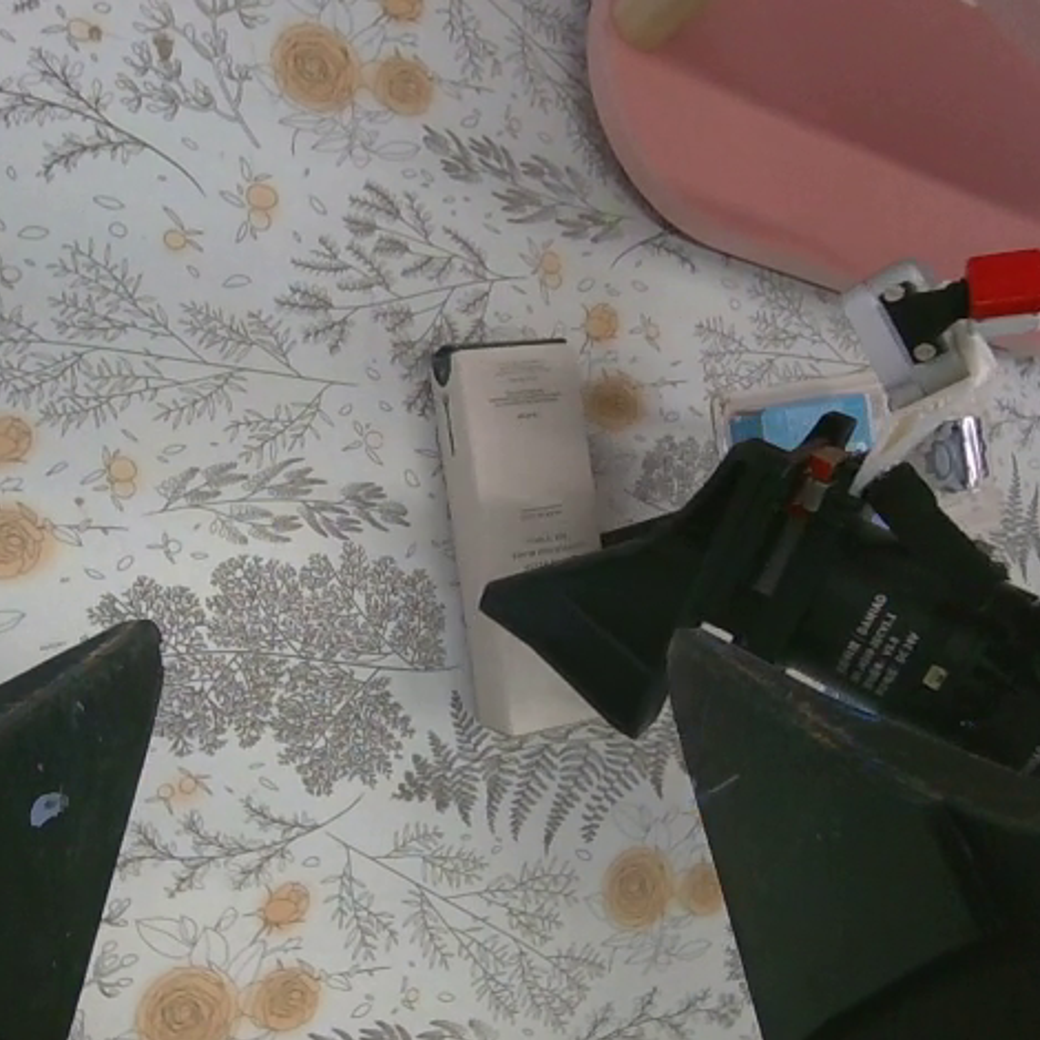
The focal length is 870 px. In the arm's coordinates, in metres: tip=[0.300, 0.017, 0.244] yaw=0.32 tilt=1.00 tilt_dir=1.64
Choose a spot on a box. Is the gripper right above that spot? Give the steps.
Box: at (516, 532)
Spot straight below the gripper: (219, 620)
Error right in the picture ≈ 0.118 m
Error up in the picture ≈ 0.038 m
Picture right, in the arm's axes = (cos(yaw), sin(yaw)) = (cos(0.32), sin(0.32)) = (0.949, 0.315)
Picture up, in the arm's axes = (-sin(yaw), cos(yaw)) = (-0.315, 0.949)
Move = error right * picture right + error up * picture up = 0.118 * (0.949, 0.315) + 0.038 * (-0.315, 0.949) = (0.100, 0.073) m
Goal = tip + move = (0.300, 0.017) + (0.100, 0.073) = (0.400, 0.090) m
Length of the move = sqrt(0.100^2 + 0.073^2) = 0.124 m
Lined up (within 0.02 m)? 0.124 >= 0.02, so no
